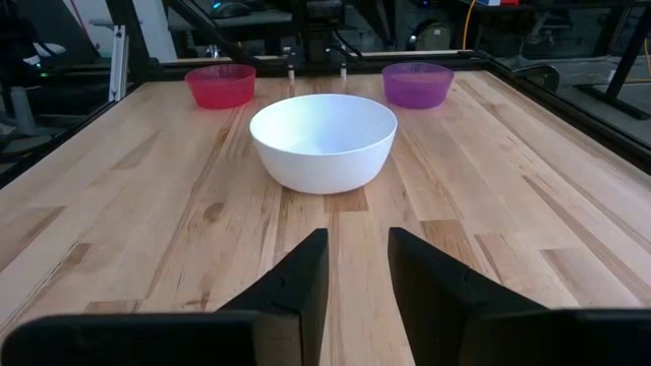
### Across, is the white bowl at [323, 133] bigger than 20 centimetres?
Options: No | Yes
No

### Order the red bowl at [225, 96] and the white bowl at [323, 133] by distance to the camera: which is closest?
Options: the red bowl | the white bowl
the white bowl

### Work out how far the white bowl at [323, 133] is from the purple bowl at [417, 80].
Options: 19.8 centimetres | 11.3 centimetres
19.8 centimetres

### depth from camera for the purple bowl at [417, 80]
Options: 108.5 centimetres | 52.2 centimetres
52.2 centimetres

